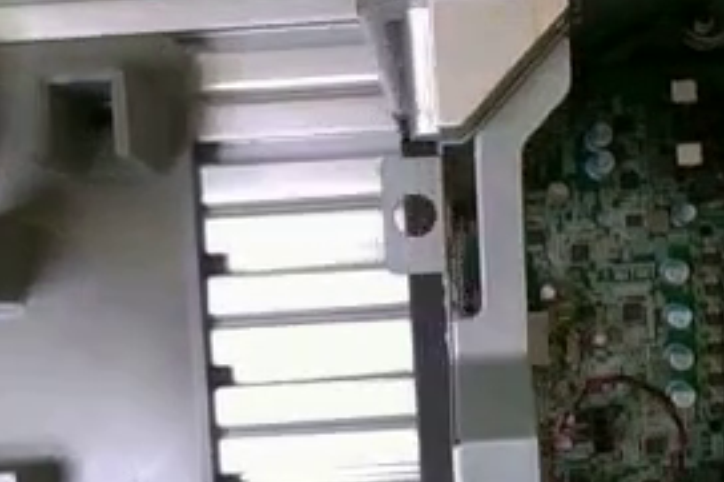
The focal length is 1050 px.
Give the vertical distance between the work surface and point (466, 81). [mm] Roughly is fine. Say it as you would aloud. one hundred fifty-seven millimetres
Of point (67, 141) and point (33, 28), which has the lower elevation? point (33, 28)
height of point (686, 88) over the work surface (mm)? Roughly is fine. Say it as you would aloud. twenty-six millimetres
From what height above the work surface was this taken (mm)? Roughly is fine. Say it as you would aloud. three hundred sixty-five millimetres
